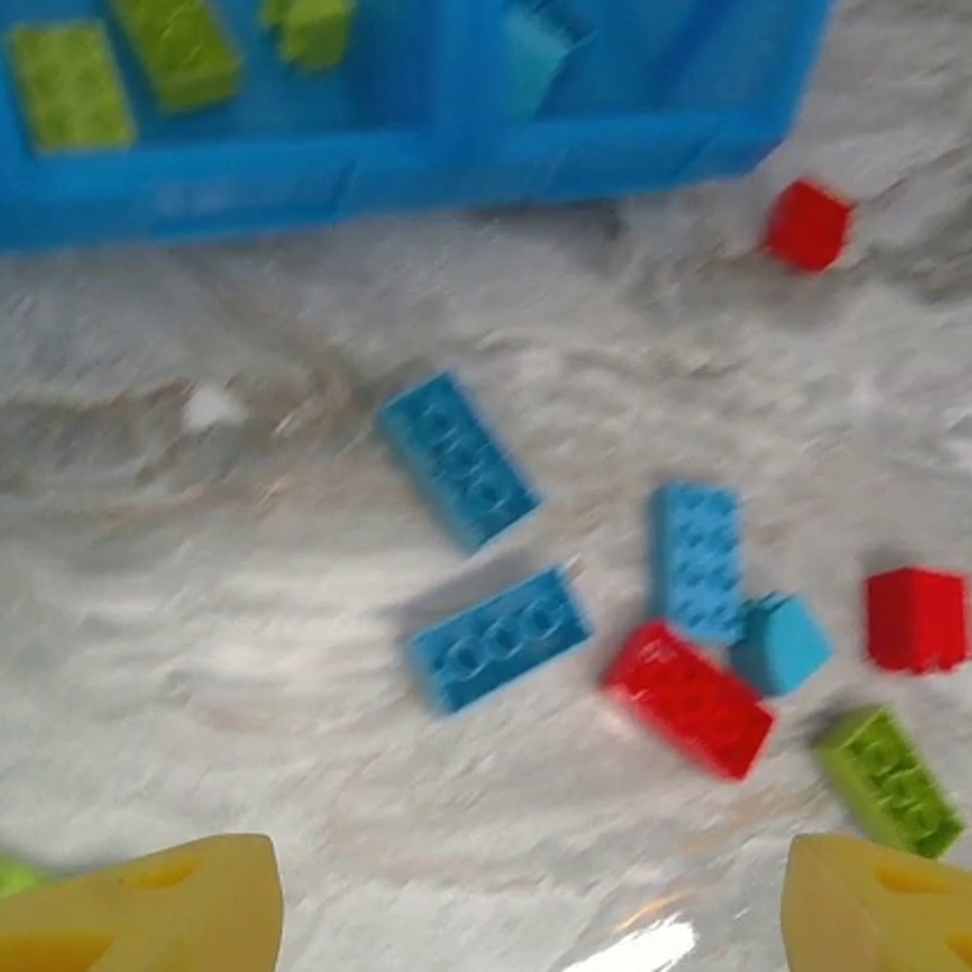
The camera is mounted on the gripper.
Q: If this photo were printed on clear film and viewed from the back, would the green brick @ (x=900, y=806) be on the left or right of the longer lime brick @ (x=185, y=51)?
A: left
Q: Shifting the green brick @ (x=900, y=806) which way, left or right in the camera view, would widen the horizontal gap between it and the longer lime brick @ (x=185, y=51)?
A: right
